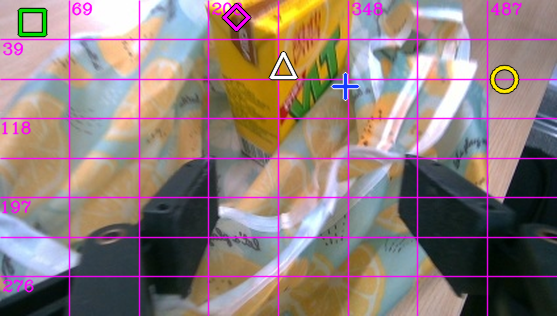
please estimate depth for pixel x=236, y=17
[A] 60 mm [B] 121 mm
B

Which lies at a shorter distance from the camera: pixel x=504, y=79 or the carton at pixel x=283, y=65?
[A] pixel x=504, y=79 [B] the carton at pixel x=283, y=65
B

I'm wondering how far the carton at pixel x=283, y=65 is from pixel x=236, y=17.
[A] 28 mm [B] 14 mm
A

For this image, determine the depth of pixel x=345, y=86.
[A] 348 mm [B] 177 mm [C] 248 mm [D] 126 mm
B

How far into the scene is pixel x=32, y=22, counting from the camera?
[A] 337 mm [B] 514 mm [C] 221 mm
A

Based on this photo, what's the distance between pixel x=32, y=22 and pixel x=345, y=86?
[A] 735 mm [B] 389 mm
B

